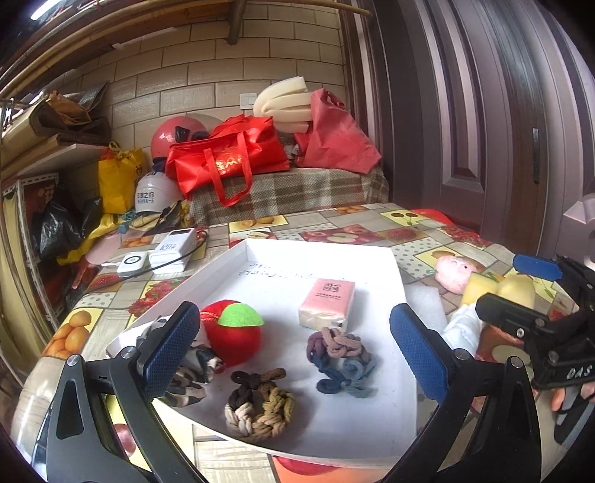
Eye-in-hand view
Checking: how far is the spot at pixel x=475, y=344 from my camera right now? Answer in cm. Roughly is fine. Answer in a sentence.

I'd estimate 14 centimeters.

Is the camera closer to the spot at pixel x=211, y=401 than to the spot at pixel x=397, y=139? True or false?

True

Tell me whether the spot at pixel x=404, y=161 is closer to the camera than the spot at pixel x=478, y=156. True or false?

False

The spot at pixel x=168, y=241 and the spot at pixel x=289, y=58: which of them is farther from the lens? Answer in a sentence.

It's the spot at pixel x=289, y=58.

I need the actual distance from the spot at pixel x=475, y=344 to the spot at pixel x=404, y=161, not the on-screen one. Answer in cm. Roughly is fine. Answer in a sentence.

The distance is about 86 centimeters.

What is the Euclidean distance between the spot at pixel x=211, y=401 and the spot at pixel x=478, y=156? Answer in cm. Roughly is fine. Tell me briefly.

~95 centimeters

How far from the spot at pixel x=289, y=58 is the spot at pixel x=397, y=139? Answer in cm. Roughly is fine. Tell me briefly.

Estimated: 69 centimeters.

